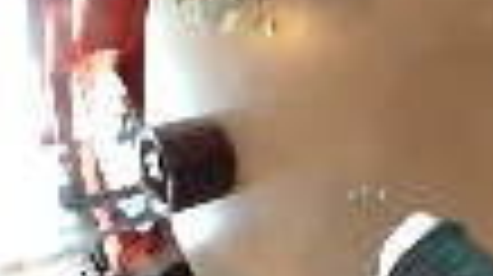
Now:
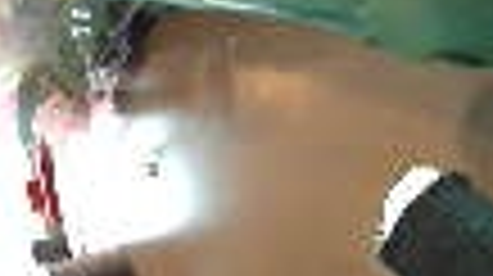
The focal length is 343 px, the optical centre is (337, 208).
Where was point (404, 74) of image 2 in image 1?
out of view
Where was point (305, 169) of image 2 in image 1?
out of view
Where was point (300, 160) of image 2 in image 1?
out of view
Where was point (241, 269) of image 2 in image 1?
[373, 76]
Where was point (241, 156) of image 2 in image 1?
out of view
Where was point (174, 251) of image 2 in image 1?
[293, 88]
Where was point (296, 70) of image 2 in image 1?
out of view
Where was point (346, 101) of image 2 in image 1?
out of view
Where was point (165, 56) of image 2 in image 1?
out of view
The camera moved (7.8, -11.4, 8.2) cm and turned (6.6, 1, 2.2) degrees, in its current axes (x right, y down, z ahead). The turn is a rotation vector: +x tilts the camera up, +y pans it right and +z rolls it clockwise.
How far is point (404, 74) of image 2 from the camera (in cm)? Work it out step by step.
Match in image 1: out of view, so can't triangulate
Depth by eye ~ 10.6 cm
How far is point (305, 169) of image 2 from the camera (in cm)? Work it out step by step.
Match in image 1: out of view, so can't triangulate
Depth by eye ~ 14.5 cm
